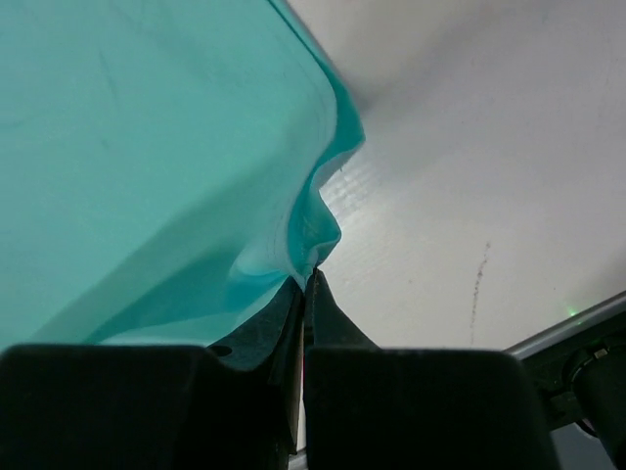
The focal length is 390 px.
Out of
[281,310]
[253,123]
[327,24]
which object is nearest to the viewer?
[281,310]

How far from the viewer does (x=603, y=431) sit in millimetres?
222

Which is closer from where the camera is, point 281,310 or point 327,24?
point 281,310

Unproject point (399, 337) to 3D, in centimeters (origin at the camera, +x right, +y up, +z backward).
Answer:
(5.8, -7.6, -28.1)

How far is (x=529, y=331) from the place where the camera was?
0.266m

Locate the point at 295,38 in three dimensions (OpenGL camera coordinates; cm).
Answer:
(-1.3, 9.8, -19.3)

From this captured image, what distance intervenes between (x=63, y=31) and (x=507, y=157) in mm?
249

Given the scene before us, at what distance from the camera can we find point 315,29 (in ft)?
0.625

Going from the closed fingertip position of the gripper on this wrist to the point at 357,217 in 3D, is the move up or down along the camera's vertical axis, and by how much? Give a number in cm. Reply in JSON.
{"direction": "up", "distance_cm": 2.8}

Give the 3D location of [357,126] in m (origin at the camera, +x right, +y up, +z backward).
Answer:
(0.020, 0.058, -0.211)

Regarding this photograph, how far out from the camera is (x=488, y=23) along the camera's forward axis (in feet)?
0.594

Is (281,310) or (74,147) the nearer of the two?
(281,310)

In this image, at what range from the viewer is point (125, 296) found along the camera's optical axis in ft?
0.966

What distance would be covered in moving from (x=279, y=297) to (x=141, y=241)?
0.623 feet

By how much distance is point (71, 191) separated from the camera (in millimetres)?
250

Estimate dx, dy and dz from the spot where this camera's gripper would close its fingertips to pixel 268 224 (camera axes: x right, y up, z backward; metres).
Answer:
(-0.029, 0.024, -0.100)

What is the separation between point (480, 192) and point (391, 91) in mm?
78

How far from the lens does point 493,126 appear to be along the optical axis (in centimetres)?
20.3

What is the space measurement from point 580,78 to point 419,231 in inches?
4.45

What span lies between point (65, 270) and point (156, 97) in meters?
0.161

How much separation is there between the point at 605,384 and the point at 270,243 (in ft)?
0.731

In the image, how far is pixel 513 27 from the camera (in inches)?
7.12

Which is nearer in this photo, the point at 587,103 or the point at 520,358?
the point at 587,103

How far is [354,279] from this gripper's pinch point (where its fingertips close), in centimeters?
11.6

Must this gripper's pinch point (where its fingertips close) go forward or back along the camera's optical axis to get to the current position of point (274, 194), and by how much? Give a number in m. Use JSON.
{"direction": "forward", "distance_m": 0.089}

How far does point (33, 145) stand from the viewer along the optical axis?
0.778ft

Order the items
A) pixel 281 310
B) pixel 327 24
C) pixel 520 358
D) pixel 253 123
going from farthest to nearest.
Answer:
pixel 520 358
pixel 253 123
pixel 327 24
pixel 281 310
